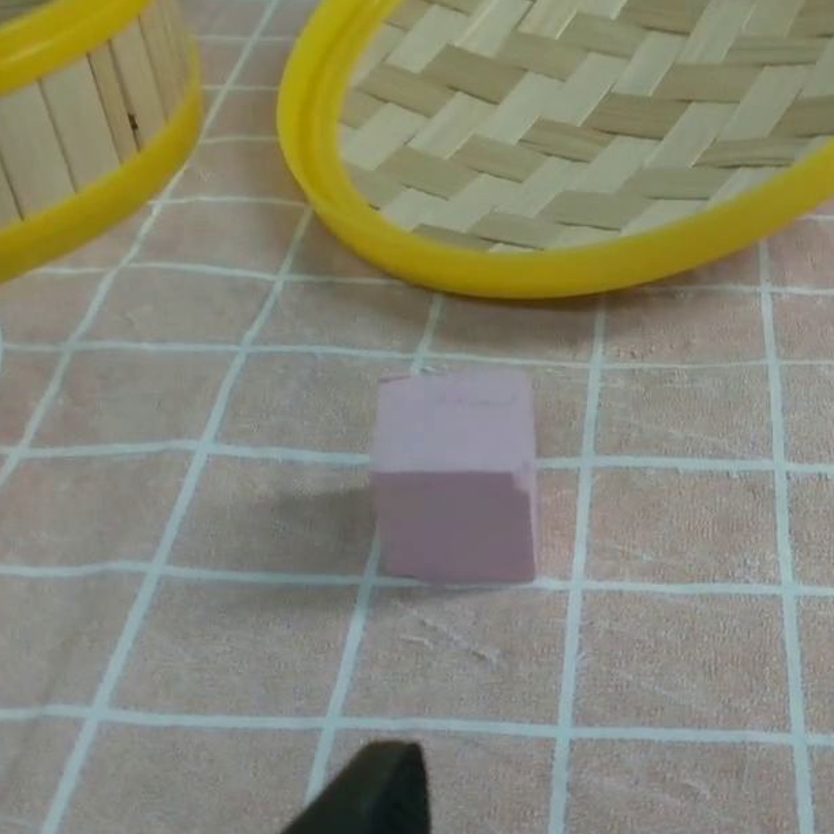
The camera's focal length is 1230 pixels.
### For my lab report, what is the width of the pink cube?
1.4 inches

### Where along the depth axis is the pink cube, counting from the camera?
10.5 inches

